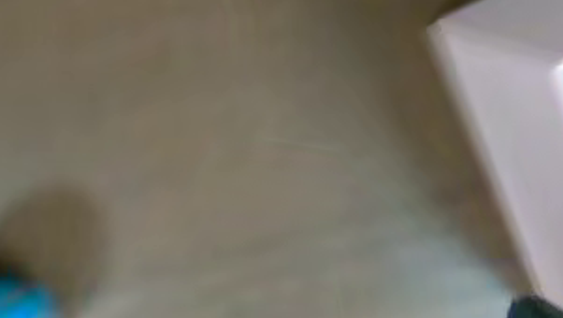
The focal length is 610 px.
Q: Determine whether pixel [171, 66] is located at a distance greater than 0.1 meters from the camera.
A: Yes.
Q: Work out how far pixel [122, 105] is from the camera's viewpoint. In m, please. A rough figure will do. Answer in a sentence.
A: Pixel [122, 105] appears at a camera distance of 0.27 meters.
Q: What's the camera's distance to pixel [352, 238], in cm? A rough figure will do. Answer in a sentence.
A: Pixel [352, 238] has a depth from the camera of 30 centimeters.
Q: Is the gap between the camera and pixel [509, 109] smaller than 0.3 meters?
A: Yes.
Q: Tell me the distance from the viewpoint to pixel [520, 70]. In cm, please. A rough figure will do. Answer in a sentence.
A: Pixel [520, 70] appears at a camera distance of 21 centimeters.
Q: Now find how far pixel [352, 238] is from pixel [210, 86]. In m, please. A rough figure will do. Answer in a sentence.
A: The vector from pixel [210, 86] to pixel [352, 238] has a length of 0.10 meters.
